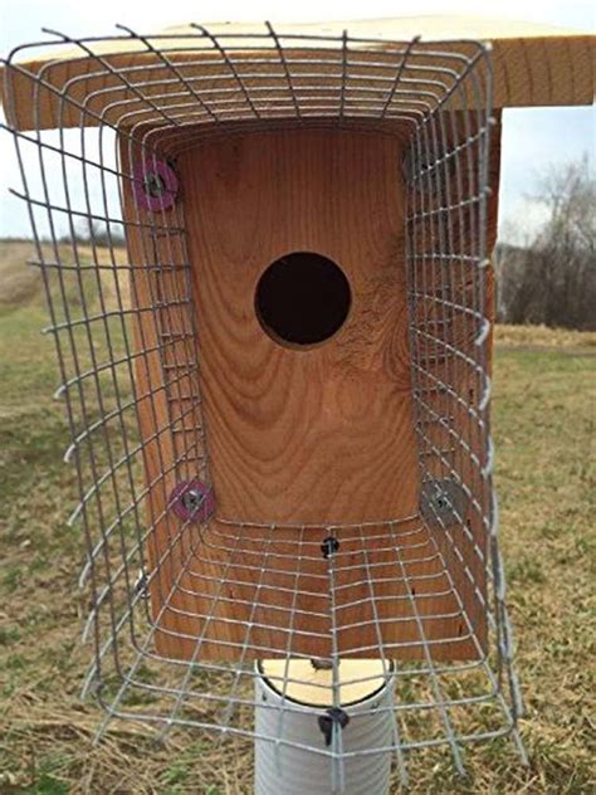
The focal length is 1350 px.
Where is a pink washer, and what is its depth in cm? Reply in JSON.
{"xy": [155, 185], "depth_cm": 49.3}
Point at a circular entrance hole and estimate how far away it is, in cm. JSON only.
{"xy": [302, 298], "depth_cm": 58.2}
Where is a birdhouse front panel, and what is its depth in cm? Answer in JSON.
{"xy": [314, 388], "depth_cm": 51.0}
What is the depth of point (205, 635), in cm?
51.5
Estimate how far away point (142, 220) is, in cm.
49.7
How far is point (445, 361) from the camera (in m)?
0.502
